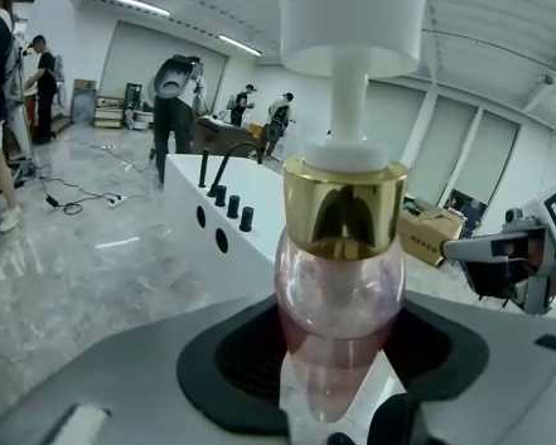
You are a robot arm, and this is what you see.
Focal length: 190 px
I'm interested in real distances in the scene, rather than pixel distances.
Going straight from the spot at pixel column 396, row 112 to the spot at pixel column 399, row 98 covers 30 cm.
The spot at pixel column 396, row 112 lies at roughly 283 cm from the camera.
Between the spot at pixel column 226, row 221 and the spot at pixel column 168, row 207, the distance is 86 cm.
